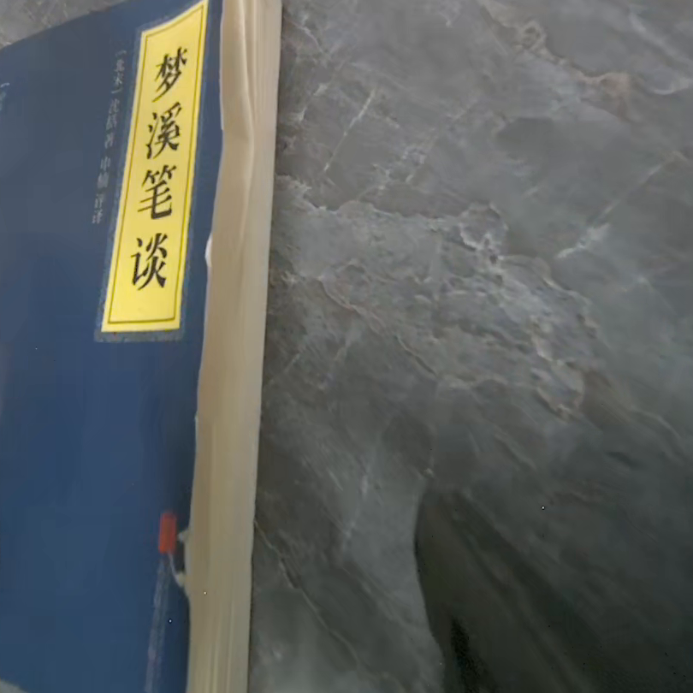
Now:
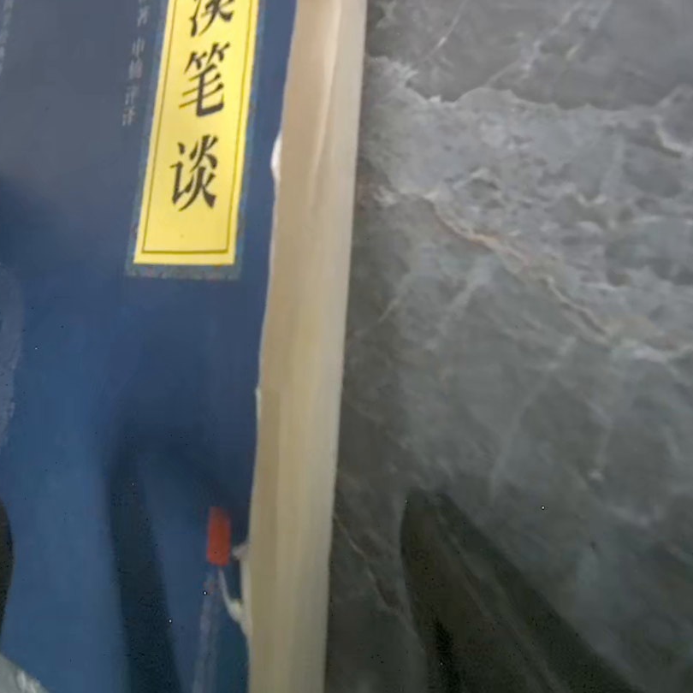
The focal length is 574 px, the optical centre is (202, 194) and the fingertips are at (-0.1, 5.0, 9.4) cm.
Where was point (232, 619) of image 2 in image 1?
[177, 587]
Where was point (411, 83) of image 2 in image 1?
[306, 196]
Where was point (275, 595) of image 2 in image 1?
[210, 570]
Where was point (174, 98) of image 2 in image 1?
[134, 204]
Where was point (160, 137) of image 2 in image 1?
[123, 233]
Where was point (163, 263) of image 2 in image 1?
[125, 331]
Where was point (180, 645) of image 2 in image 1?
[137, 622]
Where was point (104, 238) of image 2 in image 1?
[77, 312]
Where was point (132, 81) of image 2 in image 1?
[100, 190]
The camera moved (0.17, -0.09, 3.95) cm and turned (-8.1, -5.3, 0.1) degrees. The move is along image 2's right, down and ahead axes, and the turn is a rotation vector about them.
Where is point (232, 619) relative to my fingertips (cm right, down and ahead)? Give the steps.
Same point in image 1: (177, 587)
Lens distortion: small
With the camera's turn undone = (177, 587) rotated by (8.1, 5.3, -0.1) degrees = (231, 478)
Disparity in y = 478 − 619 = -141 px
Pixels from centre = 478 − 194 = 284 px
Depth = (focal length × move down − pixels from centre × move ahead) / disparity = (574 × (-0.09) − 284 × 3.95) / (-141) = (-51.66 − 1121.8) / (-141) = -1173.46 / (-141) = 8.3 cm
Right of the camera ≈ 0.4 cm
Down from the camera ≈ 5.8 cm
Offset = (right, down, depth) − fingertips = (0.4, 5.8, 8.3) − (-0.1, 5.0, 9.4) = (0.5, 0.8, -1.1) cm
Between the fingers? yes
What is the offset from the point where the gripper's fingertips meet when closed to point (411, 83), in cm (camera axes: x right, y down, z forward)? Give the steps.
Same point in image 1: (306, 196)
Lens distortion: small
With the camera's turn undone = (306, 196) rotated by (8.1, 5.3, -0.1) degrees = (363, 113)
Disparity in x = 363 − 411 = -48 px
Pixels from centre = 363 − 202 = 161 px
Depth = (focal length × move right − pixels from centre × move ahead) / disparity = (574 × 0.17 − 161 × 3.95) / (-48) = (97.58 − 635.95) / (-48) = -538.37 / (-48) = 11.2 cm
Right of the camera ≈ 4.1 cm
Down from the camera ≈ -2.0 cm
Offset = (right, down, depth) − fingertips = (4.1, -2.0, 11.2) − (-0.1, 5.0, 9.4) = (4.2, -7.0, 1.8) cm
Between the fingers? no
